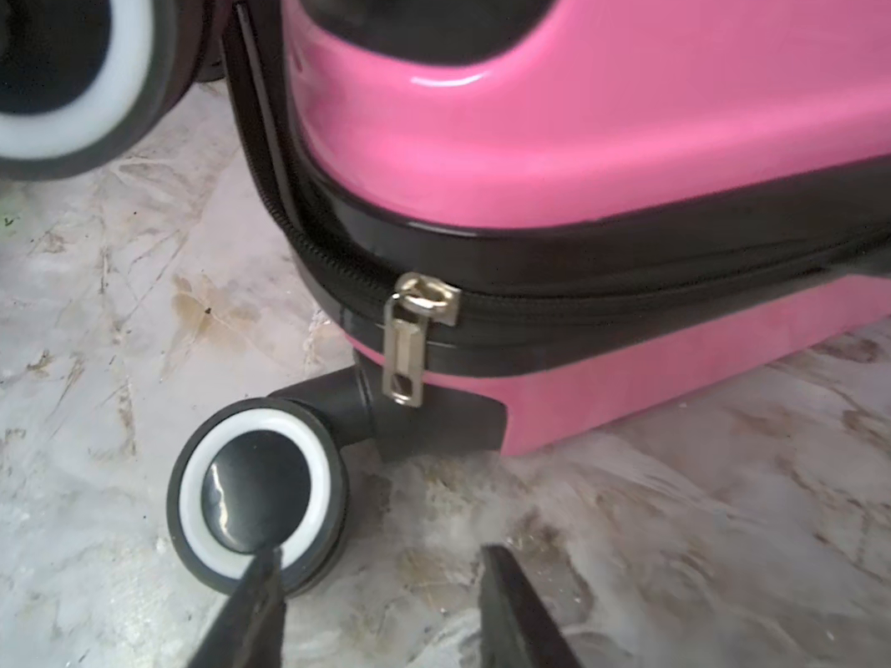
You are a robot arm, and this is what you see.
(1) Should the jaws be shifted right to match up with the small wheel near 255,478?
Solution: no
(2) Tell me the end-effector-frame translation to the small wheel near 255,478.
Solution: 3.9 cm left, 4.5 cm down, 6.3 cm forward
